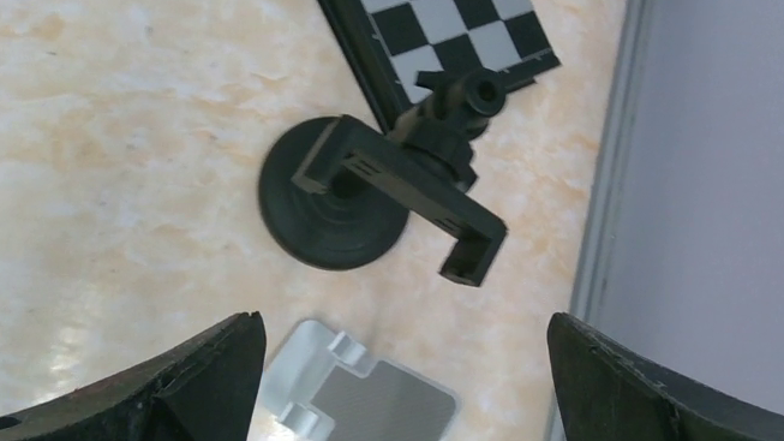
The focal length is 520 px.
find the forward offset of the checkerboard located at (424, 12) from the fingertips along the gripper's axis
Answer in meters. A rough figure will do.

0.31

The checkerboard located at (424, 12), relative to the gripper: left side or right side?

right

